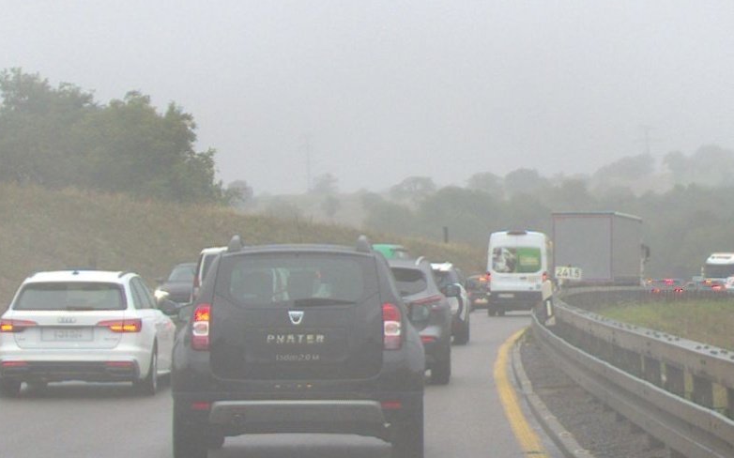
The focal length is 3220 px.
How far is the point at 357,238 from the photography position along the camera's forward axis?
2205 cm

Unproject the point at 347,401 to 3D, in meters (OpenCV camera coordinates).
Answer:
(-0.13, 1.17, 21.99)

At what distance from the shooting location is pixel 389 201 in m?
22.1

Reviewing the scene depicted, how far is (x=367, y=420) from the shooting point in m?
22.1

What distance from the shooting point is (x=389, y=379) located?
2207 cm

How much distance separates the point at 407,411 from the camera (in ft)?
71.7

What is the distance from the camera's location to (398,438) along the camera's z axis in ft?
73.1

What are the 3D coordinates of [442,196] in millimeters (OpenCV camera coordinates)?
(519, -223, 22049)

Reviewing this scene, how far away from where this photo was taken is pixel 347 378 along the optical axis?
2218cm

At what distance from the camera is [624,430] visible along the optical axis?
2667 centimetres

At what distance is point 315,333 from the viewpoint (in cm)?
2208
